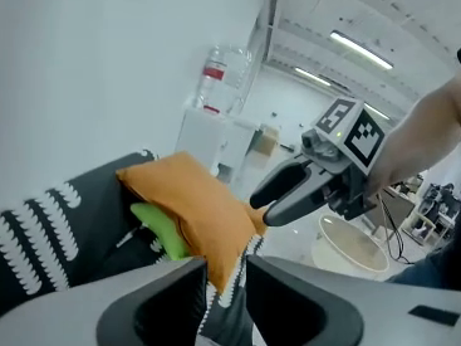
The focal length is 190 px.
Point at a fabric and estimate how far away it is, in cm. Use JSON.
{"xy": [214, 223], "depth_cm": 60.0}
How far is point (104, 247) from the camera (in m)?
0.541
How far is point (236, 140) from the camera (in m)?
2.457
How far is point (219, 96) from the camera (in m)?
1.274
